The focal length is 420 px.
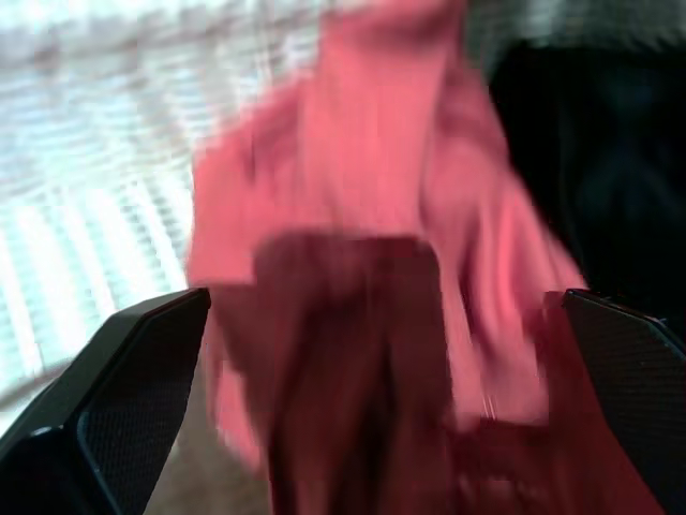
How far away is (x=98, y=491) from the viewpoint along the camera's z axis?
0.212 ft

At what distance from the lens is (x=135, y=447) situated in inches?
2.92
